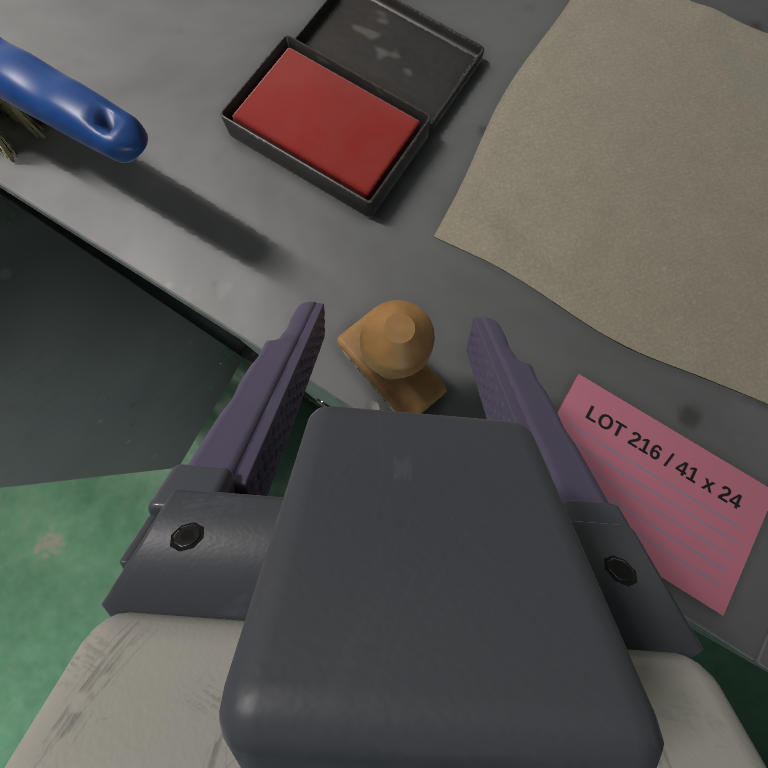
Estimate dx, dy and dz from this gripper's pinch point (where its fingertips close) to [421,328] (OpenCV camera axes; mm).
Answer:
(9, 4, -23)

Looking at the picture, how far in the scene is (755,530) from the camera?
207mm

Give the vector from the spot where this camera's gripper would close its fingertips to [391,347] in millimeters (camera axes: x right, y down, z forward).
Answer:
(-3, 12, -25)

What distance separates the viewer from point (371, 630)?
0.029 m

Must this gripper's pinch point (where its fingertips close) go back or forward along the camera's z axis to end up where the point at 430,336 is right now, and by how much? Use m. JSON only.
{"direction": "back", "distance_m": 0.019}

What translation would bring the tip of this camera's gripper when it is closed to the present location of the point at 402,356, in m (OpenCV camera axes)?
(0.001, 0.015, -0.023)

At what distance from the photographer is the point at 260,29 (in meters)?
0.255

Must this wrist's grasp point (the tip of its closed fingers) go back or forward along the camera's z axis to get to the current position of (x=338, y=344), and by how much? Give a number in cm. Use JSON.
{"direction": "forward", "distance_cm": 4.2}

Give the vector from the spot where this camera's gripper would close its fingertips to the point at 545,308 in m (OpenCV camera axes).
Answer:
(0.093, -0.021, 0.061)

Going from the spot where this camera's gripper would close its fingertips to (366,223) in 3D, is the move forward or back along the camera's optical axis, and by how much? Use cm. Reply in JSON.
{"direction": "forward", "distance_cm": 6.7}

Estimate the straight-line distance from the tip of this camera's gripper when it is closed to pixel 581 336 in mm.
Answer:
128

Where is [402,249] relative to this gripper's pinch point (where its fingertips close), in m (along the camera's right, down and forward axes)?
(0.006, -0.058, 0.064)

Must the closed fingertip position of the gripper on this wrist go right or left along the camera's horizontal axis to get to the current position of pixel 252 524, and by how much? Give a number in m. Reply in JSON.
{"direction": "left", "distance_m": 0.027}

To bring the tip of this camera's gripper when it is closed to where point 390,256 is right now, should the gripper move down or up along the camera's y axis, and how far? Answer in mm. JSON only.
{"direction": "up", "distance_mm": 54}

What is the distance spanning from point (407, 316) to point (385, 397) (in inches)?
2.64

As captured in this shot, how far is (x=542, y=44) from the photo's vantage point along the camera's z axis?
0.257 metres

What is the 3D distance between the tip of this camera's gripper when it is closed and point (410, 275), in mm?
75

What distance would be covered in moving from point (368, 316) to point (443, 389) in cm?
7.1

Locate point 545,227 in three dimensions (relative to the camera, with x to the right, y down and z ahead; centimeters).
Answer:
(10.2, -9.9, 23.5)

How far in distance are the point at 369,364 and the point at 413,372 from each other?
1.9 cm
